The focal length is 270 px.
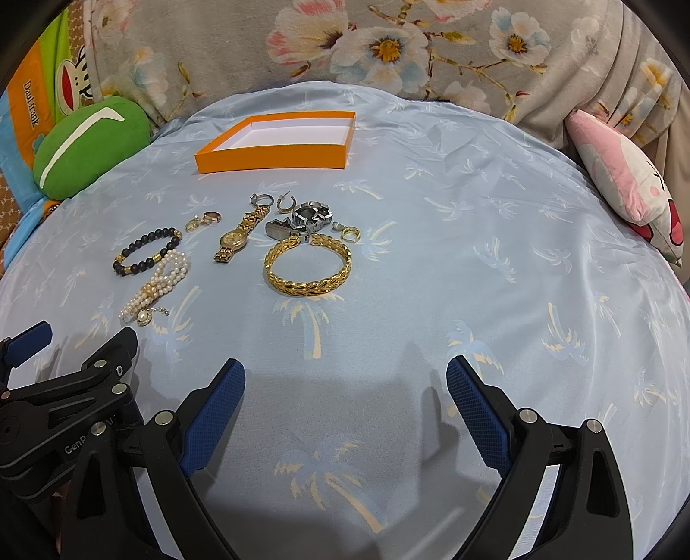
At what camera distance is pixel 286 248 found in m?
0.20

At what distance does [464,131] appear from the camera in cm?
39.0

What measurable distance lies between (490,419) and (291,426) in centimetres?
8.6

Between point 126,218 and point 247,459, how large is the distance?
317 millimetres

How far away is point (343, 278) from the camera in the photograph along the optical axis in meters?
0.17

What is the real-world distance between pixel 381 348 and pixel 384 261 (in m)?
0.07

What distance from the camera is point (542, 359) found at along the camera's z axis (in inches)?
5.30

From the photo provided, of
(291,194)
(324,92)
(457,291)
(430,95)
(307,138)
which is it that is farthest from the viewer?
(430,95)

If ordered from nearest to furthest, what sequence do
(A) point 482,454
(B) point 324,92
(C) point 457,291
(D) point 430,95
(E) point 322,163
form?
(A) point 482,454 → (C) point 457,291 → (E) point 322,163 → (B) point 324,92 → (D) point 430,95

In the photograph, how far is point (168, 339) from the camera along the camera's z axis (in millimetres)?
139

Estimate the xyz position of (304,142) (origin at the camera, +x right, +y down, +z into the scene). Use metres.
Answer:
(-0.066, -0.230, 0.369)

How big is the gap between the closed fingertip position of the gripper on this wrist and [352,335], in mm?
22

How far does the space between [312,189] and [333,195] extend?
0.03 m

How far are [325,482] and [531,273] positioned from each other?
0.21 metres

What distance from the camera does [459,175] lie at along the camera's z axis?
29.9cm

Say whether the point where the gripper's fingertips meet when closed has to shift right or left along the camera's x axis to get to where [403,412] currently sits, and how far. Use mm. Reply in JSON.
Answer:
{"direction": "right", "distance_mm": 26}

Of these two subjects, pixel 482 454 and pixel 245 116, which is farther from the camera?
pixel 245 116

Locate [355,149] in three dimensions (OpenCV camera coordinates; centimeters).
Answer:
(1.3, -20.4, 34.9)

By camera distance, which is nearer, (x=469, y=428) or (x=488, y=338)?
(x=469, y=428)

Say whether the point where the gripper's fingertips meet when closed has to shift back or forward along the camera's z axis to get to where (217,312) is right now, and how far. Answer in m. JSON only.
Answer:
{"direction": "forward", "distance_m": 0.026}

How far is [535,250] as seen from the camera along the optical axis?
0.690ft

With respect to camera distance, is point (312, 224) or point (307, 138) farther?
point (307, 138)

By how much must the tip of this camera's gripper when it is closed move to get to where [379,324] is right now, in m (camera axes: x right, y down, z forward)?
(0.018, -0.016, 0.024)

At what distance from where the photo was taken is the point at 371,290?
0.560 ft

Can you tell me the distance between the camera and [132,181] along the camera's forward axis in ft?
1.05

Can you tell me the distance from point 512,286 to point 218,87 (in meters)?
0.70

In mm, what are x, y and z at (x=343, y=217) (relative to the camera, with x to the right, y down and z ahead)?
(-3, -63, 228)
